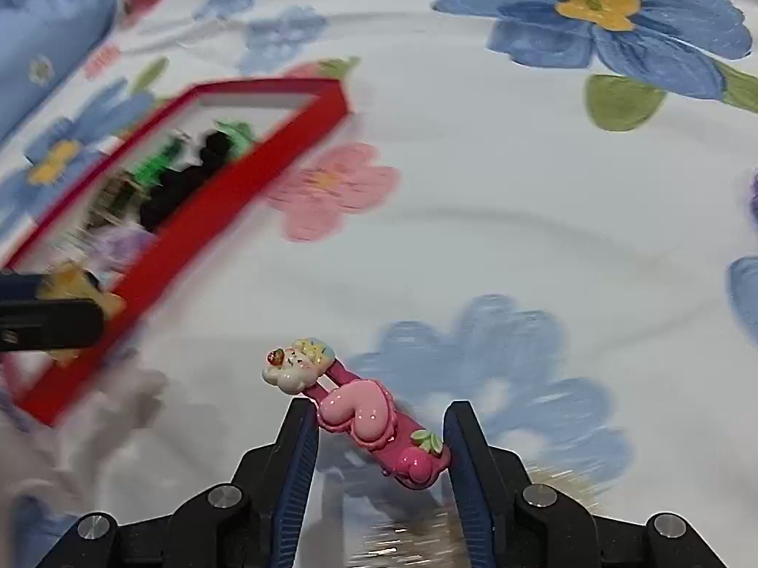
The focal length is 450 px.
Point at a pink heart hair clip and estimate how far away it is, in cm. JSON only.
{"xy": [361, 408], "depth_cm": 12.0}
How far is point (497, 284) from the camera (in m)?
0.19
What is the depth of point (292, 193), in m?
0.26
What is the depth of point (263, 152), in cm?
25.5
